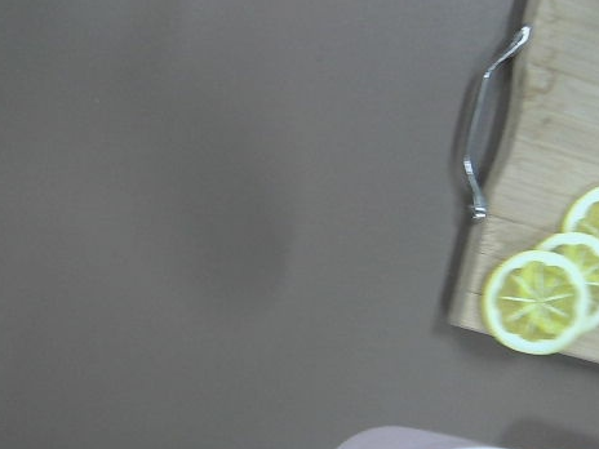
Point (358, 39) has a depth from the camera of 0.355 m.
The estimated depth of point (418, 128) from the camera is 0.357 m.
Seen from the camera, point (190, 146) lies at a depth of 0.335 m.
